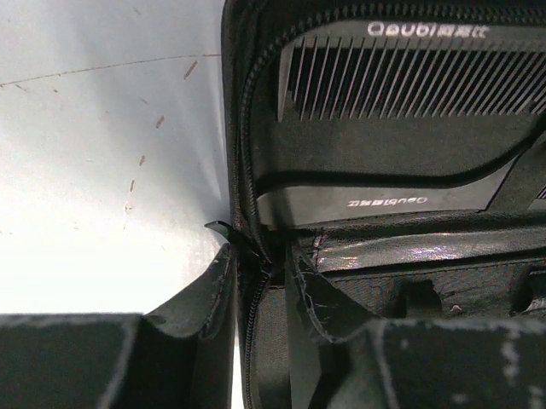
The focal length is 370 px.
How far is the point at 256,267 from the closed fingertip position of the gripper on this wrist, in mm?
7

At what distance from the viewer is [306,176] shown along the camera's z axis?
0.13 meters

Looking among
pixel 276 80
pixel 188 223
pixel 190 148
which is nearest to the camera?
pixel 276 80

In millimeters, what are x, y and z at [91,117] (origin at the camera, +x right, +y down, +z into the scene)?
(-55, -26, 110)

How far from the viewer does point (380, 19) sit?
0.09 meters

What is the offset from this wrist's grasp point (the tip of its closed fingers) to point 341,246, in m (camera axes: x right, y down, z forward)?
(0.031, -0.002, 0.001)

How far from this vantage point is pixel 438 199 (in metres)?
0.14

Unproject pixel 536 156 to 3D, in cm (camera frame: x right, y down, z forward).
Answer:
(9.3, -1.7, 12.9)

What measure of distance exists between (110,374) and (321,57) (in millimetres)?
89

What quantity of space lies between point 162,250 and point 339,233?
71 mm

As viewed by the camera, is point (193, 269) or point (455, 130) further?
point (193, 269)

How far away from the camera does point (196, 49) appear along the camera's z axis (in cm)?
10.2

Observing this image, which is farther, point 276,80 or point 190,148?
point 190,148

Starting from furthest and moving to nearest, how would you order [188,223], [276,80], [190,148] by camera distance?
[188,223], [190,148], [276,80]

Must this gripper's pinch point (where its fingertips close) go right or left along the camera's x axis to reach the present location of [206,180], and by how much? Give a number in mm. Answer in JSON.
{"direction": "left", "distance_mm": 20}

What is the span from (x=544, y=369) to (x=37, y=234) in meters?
0.15

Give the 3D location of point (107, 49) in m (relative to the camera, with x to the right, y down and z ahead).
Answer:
(-0.045, -0.042, 0.099)

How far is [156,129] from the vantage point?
11.5 centimetres

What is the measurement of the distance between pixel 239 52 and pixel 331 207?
0.06 m

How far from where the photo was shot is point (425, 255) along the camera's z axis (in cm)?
16.0

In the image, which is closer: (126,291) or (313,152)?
(313,152)

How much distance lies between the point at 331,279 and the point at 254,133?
0.262 feet

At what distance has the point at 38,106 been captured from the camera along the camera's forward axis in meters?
0.10

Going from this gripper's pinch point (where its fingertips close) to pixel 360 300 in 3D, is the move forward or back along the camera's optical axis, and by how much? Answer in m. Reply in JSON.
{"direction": "forward", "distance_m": 0.023}

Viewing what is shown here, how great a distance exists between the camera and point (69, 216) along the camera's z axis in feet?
0.43

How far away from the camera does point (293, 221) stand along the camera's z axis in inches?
5.41

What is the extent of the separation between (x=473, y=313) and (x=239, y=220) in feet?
0.45
